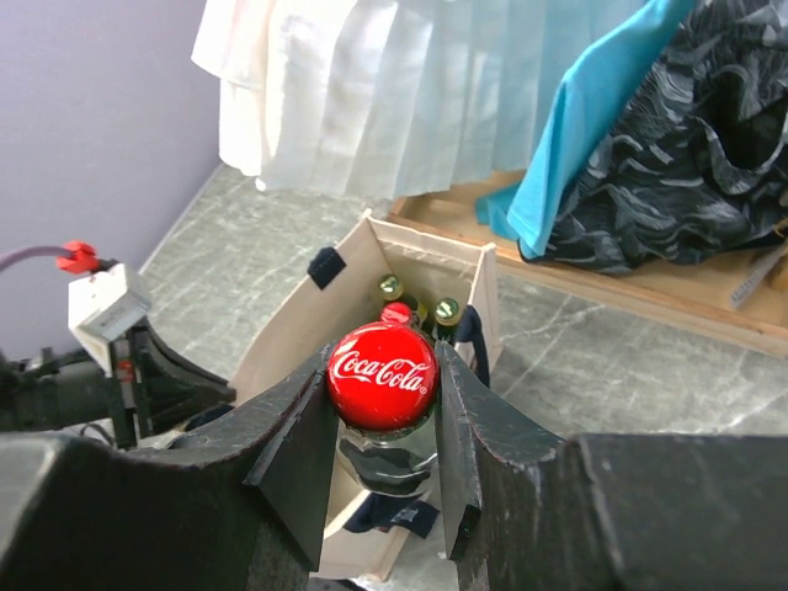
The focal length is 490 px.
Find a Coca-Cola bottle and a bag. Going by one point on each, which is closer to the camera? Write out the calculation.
Coca-Cola bottle: at (384, 376), depth ≈ 11.5 cm
Bag: at (335, 301), depth ≈ 53.6 cm
Comparison: 11.5 < 53.6
Closer: Coca-Cola bottle
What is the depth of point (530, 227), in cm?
51.1
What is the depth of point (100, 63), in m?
0.761
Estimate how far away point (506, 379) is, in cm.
66.0
